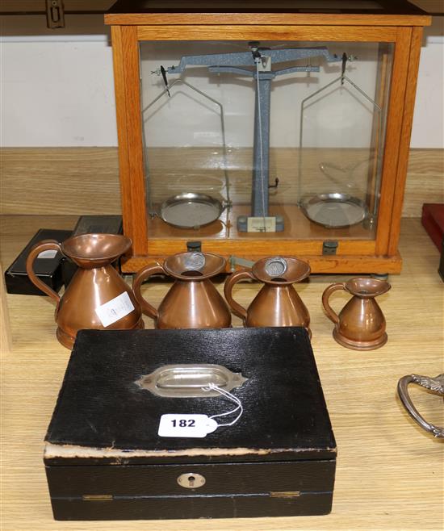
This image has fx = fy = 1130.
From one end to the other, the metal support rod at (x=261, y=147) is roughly 0.19 m.
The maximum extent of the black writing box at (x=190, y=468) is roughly 0.30 m.
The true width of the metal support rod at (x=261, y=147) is 0.02 m.
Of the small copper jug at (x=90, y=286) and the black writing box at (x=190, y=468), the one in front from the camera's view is the black writing box.
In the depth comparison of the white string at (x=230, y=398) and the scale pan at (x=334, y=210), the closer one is the white string.
